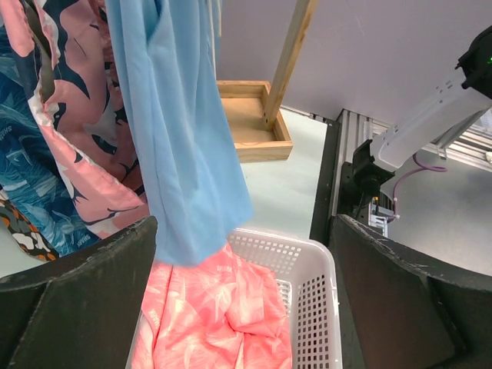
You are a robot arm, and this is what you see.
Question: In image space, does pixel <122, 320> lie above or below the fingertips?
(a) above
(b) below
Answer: b

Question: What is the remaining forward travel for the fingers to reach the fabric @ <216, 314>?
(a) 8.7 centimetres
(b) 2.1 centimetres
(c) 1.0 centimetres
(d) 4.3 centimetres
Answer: d

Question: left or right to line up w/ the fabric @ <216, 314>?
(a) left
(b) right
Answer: a

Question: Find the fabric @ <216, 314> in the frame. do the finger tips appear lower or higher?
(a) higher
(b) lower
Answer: a

